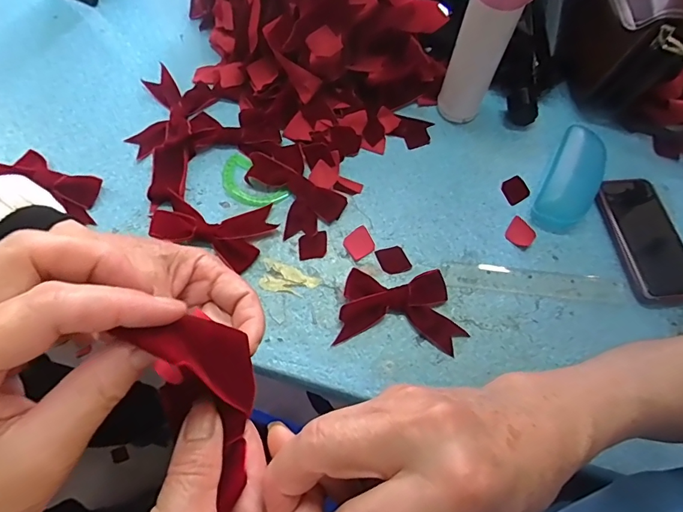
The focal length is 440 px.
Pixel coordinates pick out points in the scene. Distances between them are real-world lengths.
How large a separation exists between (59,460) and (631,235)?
0.59 m

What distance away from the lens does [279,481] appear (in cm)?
19.1

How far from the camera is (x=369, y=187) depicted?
1.872ft

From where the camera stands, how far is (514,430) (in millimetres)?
203

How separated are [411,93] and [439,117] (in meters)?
0.05

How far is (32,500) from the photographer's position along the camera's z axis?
0.16 m

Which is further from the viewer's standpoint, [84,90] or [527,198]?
[84,90]

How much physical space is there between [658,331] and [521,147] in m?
0.29

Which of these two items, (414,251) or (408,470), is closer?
(408,470)

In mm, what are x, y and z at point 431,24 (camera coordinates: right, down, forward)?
(113, -290, 553)

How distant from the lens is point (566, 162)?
566 mm

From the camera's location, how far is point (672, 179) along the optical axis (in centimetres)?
58.4

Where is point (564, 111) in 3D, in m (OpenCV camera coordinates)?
(0.324, -0.210, 0.631)

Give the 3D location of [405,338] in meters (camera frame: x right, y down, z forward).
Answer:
(0.071, 0.091, 0.486)

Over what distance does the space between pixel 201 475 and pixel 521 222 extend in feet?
1.58

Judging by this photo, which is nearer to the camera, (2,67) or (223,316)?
(223,316)

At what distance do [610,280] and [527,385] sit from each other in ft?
1.16

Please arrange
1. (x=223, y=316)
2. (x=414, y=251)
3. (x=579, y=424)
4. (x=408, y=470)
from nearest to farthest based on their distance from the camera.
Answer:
(x=408, y=470)
(x=579, y=424)
(x=223, y=316)
(x=414, y=251)

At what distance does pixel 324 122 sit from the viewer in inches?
23.38

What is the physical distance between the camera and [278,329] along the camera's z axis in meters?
0.49

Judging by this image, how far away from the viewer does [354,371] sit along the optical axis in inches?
18.50

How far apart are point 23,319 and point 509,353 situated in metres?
0.45

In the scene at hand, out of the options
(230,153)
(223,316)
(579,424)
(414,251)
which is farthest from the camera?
(230,153)
